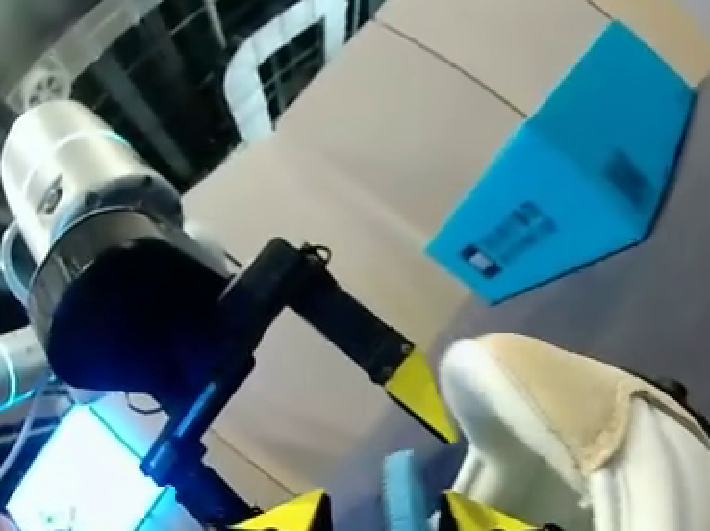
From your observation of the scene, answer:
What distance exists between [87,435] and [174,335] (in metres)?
2.036

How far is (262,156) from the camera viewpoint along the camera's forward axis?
6.145 ft

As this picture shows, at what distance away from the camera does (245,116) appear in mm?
5838

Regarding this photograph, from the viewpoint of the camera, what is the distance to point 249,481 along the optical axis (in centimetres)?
169.6

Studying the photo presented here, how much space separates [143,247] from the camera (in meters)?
0.124

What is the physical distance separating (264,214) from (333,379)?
768mm

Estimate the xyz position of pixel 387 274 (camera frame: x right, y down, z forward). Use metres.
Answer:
(0.141, 0.037, 1.755)

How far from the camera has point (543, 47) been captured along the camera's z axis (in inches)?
66.31

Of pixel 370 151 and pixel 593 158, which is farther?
pixel 370 151

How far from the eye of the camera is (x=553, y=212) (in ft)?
1.151

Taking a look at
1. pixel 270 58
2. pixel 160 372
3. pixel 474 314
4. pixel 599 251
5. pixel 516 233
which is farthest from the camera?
pixel 270 58

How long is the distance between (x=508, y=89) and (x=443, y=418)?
6.613ft

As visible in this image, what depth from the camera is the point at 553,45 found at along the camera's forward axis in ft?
5.468

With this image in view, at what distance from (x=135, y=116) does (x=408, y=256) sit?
4.814 m

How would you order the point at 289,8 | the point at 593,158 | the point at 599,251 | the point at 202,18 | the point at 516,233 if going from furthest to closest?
the point at 289,8 → the point at 202,18 → the point at 516,233 → the point at 599,251 → the point at 593,158

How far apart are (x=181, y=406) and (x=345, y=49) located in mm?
2105

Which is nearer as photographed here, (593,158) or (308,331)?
(593,158)

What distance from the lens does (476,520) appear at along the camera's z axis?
8.0 cm

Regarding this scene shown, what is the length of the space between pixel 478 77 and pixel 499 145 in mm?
367

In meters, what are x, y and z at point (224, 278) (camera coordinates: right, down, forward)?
(-0.057, 0.004, 0.170)

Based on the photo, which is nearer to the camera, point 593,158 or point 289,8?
point 593,158

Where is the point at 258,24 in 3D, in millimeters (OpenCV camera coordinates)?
(-1369, -3431, 4842)

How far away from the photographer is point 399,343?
0.501 ft
